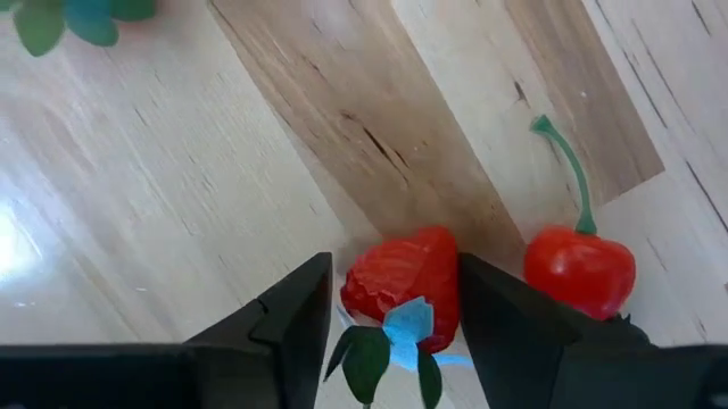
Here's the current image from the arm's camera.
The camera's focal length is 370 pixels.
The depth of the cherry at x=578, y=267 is 92 mm.
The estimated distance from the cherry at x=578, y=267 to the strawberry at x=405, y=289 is 44 mm.
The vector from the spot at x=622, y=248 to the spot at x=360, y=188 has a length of 72 mm.
